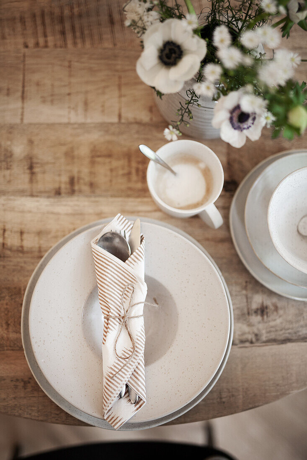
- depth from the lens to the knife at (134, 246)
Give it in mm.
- The camera is 535 mm from the knife at (134, 246).
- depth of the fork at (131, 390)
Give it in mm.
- The camera is 519 mm from the fork at (131, 390).
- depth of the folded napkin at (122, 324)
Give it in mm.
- The camera is 515 mm from the folded napkin at (122, 324).
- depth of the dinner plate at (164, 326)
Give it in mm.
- The camera is 565 mm from the dinner plate at (164, 326).
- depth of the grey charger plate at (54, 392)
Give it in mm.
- The camera is 550 mm from the grey charger plate at (54, 392).
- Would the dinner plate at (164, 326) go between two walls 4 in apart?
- no
